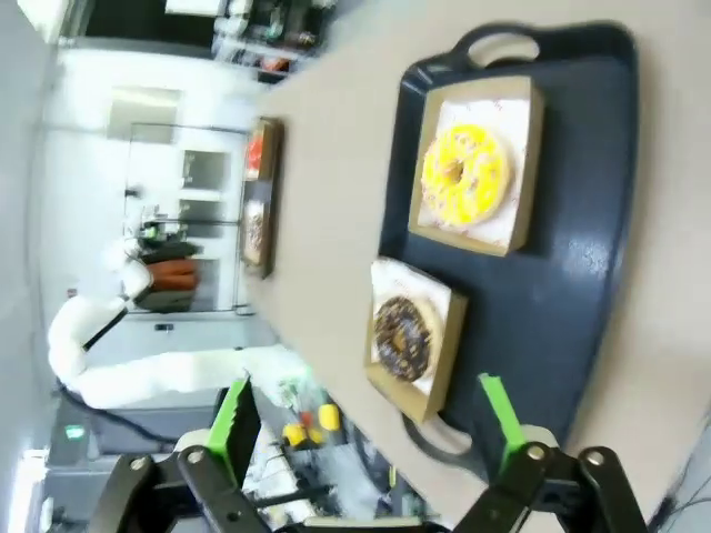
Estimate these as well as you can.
Check whether the distance from the camera to the surface at (70,181) is below 610 centimetres. True or false?
Answer: True
I'd like the distance from the camera to the surface at (517,208). Use centimetres. A rough figure will do. Answer in a sentence.
Answer: The camera is 30 centimetres from the surface at (517,208).
Is the surface at (181,199) out past 700 centimetres from the camera? True or false?
Answer: False
The surface at (482,91) or the surface at (396,461): which one is farther away from the camera? Answer in a sentence.
Answer: It would be the surface at (396,461).
Distance to the surface at (63,141) exceeds distance to the surface at (686,442) by how much in centimetres? A rough figure will do. Tell me briefly.
Answer: Just about 308 centimetres.
What's the length of the vector from the surface at (482,91) to the surface at (517,208) in centimetres? A rough figure will do. Tell me briefly.
Answer: Somewhere around 11 centimetres.
